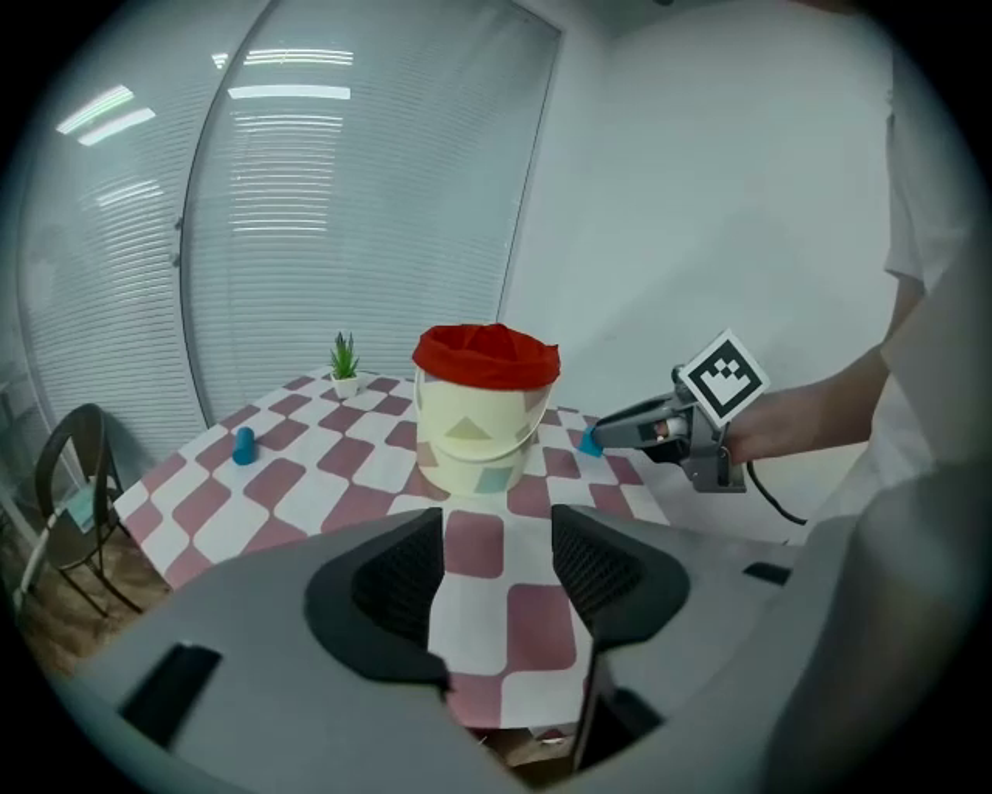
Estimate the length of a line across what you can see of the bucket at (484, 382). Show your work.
True size ≈ 26.1 cm
Edges: (485, 326), (490, 494)
Size in the image = √((490 - 485)² + (494 - 326)²) = 168 px
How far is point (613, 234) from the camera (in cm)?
73.0
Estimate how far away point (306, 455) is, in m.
0.297
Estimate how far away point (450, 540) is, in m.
0.242
